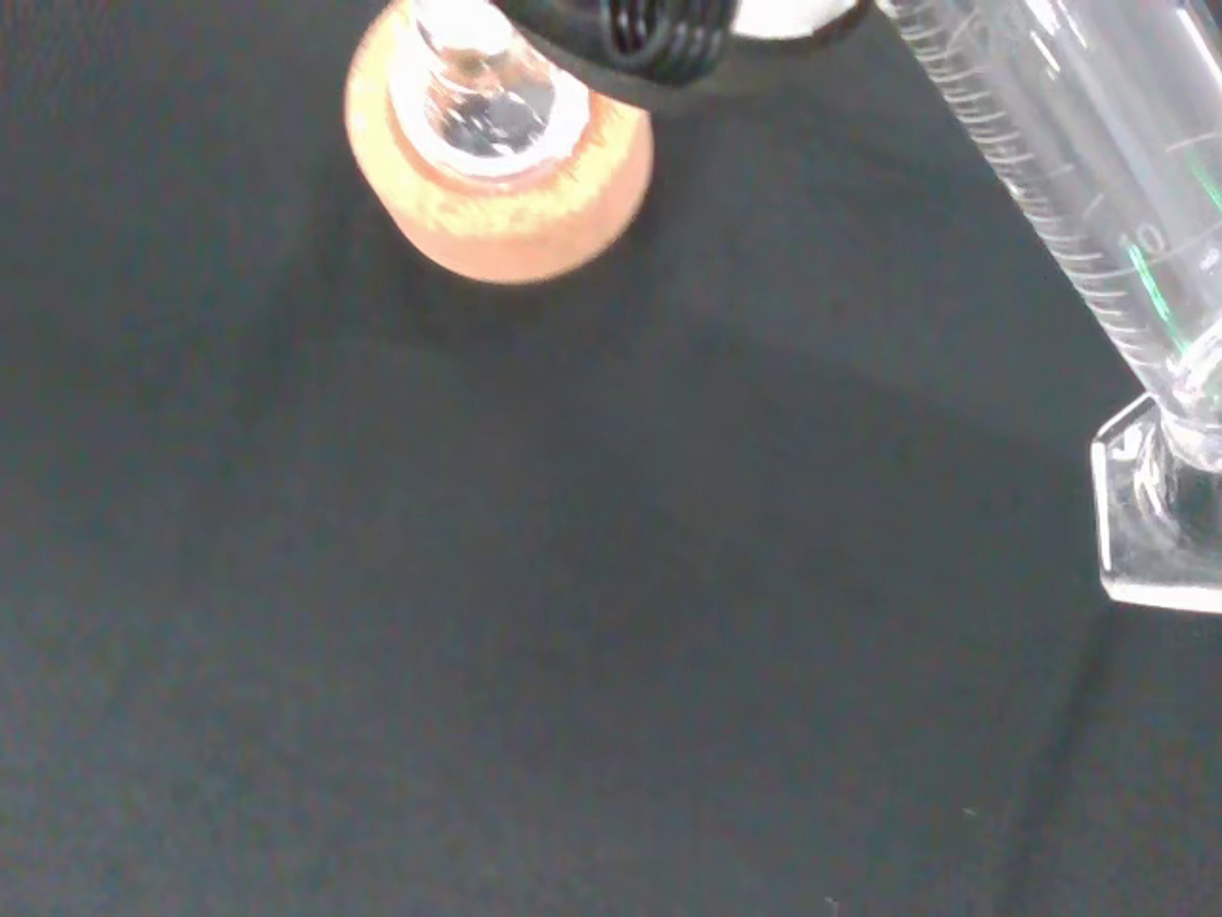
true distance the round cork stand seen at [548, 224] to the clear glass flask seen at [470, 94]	0.04 m
